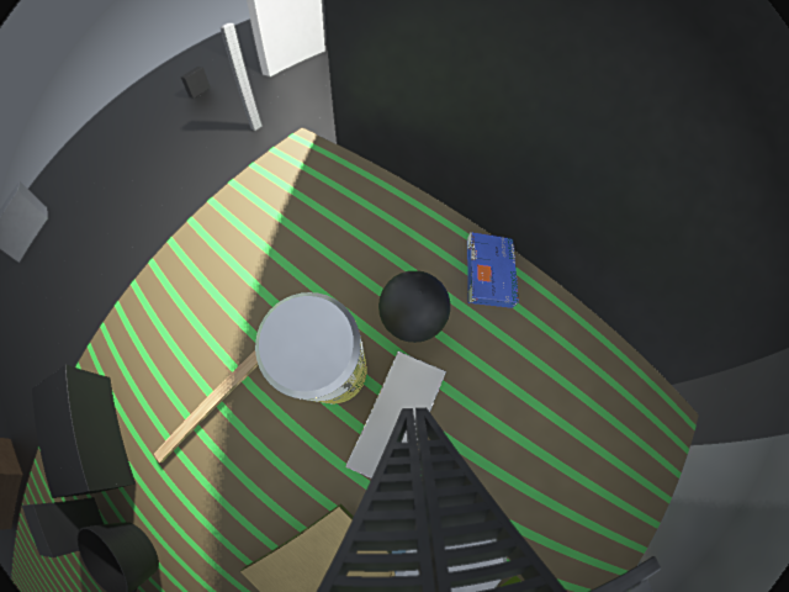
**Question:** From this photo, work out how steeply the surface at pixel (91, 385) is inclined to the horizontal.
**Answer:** 90 degrees

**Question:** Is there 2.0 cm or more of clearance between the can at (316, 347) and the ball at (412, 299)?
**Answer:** yes

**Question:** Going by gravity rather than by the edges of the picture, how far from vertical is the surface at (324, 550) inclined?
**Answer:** 90 degrees

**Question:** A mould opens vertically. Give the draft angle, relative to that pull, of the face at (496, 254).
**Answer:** 90 degrees

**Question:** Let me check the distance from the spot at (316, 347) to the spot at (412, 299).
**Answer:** 10.0 cm

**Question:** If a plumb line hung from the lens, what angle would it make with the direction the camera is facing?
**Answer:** 22 degrees

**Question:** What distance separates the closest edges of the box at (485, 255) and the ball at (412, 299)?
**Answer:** 3.4 cm

